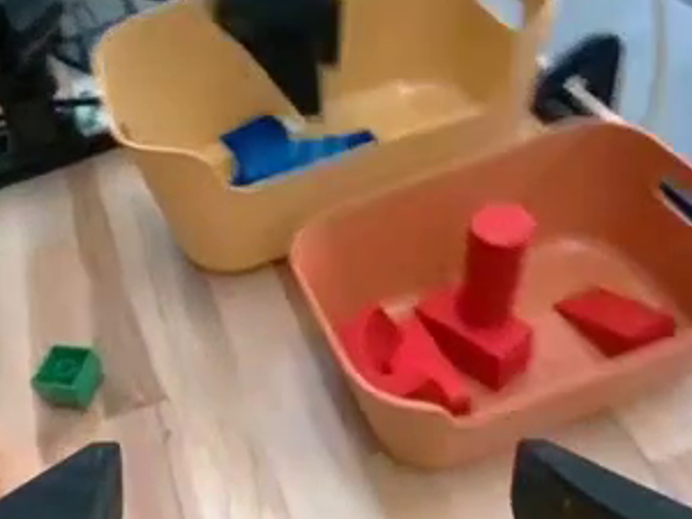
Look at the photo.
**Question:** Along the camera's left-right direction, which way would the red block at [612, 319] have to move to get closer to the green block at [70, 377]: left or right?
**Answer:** Left.

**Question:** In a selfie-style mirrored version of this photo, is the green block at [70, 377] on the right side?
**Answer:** Yes.

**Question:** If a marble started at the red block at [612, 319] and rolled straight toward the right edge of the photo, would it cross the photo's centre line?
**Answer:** No.

